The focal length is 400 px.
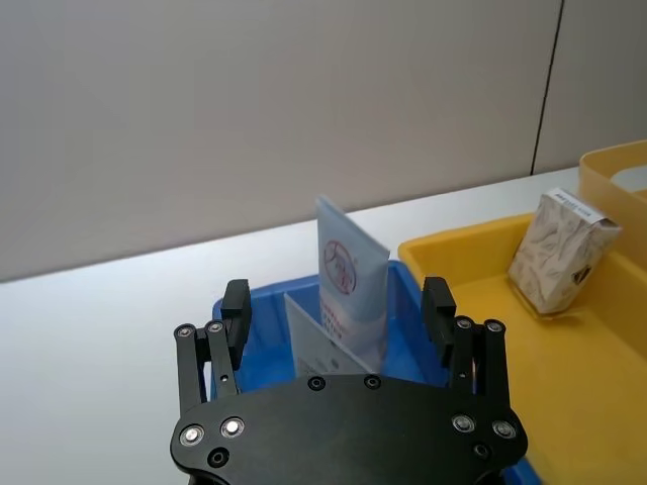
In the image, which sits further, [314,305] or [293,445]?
[314,305]

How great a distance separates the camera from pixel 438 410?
109 mm

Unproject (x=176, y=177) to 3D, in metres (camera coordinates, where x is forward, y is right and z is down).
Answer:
(0.485, -0.179, -0.081)

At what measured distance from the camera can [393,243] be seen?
1.703ft

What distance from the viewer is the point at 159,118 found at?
1.448 ft

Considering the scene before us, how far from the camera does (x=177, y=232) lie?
530 mm

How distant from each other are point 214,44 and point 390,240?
308mm

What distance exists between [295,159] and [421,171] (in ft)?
0.639

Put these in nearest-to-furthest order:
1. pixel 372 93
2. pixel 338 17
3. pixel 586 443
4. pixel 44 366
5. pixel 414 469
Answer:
pixel 414 469
pixel 586 443
pixel 44 366
pixel 338 17
pixel 372 93

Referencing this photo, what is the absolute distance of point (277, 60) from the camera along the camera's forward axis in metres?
0.444

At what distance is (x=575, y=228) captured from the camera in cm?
34.2

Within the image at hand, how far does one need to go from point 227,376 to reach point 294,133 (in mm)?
405

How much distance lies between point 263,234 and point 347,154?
159 millimetres

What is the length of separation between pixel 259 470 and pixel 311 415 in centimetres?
2.0

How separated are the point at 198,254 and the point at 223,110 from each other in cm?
18.5

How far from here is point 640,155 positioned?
43.1cm

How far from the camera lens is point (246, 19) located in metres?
0.411

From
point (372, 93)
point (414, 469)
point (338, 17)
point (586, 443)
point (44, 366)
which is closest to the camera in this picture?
point (414, 469)

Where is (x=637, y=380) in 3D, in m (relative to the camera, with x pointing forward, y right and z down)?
(0.331, 0.265, 0.115)

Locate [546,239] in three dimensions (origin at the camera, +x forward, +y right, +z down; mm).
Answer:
(375, 213, -4)

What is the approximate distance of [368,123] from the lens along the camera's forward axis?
0.522 m

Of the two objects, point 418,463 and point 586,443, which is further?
point 586,443

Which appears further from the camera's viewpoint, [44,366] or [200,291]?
[200,291]
